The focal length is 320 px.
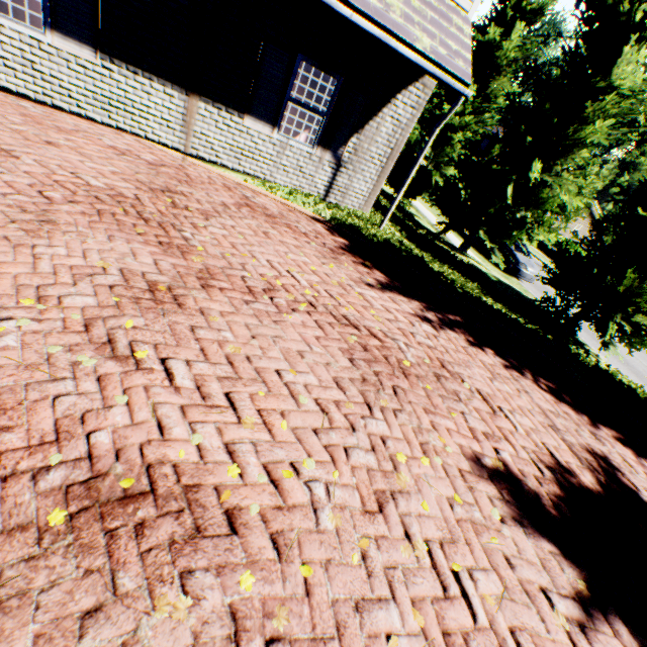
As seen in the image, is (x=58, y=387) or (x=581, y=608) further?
(x=581, y=608)

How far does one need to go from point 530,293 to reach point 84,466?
1843cm

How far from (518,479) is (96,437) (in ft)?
13.0

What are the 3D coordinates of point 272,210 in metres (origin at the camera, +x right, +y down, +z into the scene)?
(-1.03, -2.27, 6.52)

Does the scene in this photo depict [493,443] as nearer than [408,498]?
No

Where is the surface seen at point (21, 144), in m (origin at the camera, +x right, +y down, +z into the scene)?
(-4.46, -2.65, 4.78)

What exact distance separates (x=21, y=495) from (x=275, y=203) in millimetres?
6218

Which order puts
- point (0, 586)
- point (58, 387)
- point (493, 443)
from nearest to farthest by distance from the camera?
point (0, 586), point (58, 387), point (493, 443)

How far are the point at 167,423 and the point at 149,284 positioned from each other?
177 centimetres

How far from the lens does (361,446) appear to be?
294cm

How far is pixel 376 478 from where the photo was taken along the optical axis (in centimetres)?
275

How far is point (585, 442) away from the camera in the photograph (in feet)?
15.2

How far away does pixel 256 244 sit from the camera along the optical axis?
517 cm

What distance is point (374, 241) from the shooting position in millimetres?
7617

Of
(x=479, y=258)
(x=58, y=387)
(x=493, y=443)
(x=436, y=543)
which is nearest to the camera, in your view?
(x=58, y=387)

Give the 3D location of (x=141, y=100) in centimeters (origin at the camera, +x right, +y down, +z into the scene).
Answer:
(-357, -436, 632)

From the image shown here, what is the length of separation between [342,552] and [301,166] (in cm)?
785

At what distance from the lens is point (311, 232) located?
21.1 feet

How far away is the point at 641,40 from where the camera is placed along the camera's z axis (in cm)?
920

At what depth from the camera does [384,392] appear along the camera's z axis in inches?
142

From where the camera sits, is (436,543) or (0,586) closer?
(0,586)

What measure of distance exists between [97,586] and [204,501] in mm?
624

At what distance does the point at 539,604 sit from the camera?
2.54 metres
